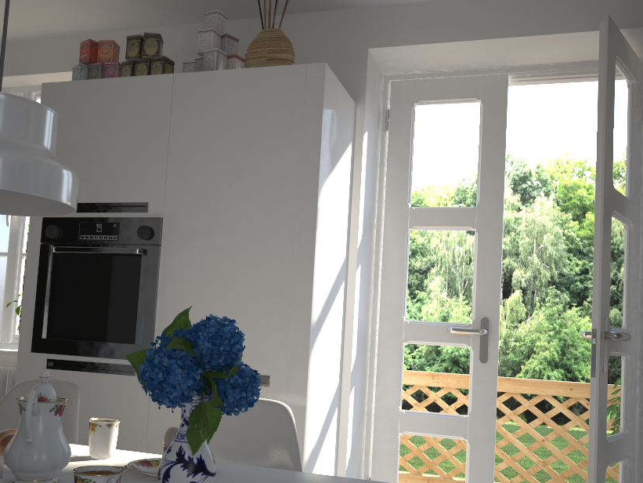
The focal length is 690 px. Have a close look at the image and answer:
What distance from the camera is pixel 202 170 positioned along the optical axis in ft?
9.63

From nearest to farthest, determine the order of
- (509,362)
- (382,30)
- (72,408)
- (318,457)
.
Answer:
(72,408) < (318,457) < (382,30) < (509,362)

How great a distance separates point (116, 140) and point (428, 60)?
5.04 feet

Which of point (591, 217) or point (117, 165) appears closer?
point (117, 165)

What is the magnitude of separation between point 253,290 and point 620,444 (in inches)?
64.5

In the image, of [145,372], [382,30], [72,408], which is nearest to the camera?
[145,372]

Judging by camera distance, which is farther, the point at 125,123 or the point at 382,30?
the point at 382,30

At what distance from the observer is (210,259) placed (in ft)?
9.39

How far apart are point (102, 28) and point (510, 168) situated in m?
9.54

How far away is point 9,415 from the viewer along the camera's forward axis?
220 cm

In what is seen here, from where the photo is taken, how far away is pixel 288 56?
2953 mm

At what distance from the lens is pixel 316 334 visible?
2.76m

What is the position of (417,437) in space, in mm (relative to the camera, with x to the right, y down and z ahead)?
(1291, 2637, 9248)

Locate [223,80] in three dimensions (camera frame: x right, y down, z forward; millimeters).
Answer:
(-413, -677, 2968)

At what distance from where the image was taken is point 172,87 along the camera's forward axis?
120 inches

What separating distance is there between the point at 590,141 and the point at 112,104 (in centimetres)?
1043

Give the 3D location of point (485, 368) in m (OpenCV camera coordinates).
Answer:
(0.78, 0.60, 3.27)

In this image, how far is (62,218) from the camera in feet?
10.2

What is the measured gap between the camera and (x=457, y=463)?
5324mm

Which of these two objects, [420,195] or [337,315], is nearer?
[337,315]

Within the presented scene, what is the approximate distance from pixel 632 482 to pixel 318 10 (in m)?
2.60

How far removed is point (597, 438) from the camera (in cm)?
259

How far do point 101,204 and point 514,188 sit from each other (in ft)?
33.1
